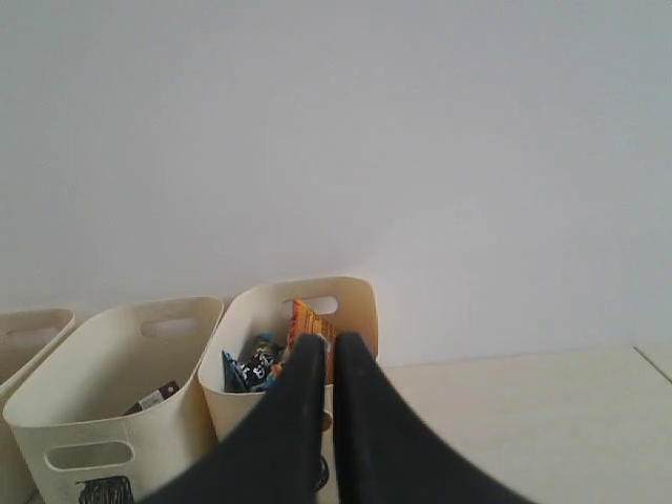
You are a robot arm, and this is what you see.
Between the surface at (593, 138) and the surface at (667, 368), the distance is 30 centimetres.
